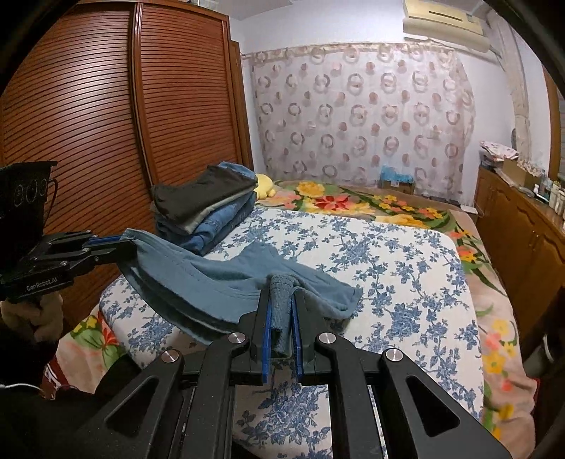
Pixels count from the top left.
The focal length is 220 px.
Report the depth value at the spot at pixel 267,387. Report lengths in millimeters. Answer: It's 229 mm away.
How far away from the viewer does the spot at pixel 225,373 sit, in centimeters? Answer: About 6.1 cm.
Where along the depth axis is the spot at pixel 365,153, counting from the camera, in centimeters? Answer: Approximately 185.5 cm.
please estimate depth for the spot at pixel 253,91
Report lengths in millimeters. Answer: It's roughly 1935 mm from the lens.
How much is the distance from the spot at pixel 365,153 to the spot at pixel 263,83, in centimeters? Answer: Somewhere around 122.9 cm.
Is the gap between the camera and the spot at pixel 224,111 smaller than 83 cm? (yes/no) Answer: No.
